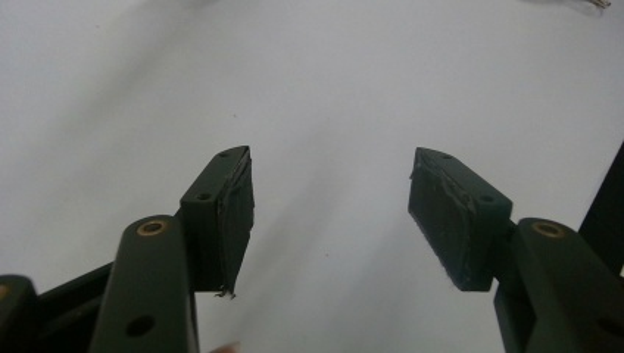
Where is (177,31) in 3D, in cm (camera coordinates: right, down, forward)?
(-7.7, -8.3, 18.1)

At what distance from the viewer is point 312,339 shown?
0.147 m

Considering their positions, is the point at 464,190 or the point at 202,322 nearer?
the point at 464,190

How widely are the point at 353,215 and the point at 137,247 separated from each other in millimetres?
114

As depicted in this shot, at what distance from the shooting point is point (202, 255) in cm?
7.5

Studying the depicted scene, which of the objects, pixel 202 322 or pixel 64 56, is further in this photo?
pixel 64 56

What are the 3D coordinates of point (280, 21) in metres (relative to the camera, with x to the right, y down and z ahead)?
(-0.019, -0.093, 0.189)

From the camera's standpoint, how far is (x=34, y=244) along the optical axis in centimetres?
14.6

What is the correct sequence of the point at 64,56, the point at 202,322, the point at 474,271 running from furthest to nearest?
1. the point at 64,56
2. the point at 202,322
3. the point at 474,271

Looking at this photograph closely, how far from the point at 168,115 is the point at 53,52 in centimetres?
7.3

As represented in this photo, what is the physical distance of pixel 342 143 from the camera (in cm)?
17.3

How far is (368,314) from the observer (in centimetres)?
15.3

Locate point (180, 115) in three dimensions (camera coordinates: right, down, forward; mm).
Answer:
(-70, -33, 169)

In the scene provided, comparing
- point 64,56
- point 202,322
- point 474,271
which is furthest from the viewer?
point 64,56

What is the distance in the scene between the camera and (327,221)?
0.532ft

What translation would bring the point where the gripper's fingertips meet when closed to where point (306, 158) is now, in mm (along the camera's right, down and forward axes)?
(-8, -5, 62)

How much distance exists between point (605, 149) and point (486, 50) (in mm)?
91

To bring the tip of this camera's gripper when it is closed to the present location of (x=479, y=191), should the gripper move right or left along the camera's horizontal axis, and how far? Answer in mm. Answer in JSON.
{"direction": "right", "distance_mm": 38}

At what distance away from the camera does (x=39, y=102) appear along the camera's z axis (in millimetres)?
164

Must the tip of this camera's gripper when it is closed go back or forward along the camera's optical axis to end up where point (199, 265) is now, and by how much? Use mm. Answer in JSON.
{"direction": "back", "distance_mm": 32}

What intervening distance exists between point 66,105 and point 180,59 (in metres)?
0.062

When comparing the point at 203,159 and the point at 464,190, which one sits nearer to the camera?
the point at 464,190

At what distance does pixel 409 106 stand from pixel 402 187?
0.159 feet

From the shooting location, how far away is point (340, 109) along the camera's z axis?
179mm

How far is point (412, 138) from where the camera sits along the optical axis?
0.584 feet

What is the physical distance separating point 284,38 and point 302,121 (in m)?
0.053

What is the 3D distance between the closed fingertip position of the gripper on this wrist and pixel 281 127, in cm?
7.2
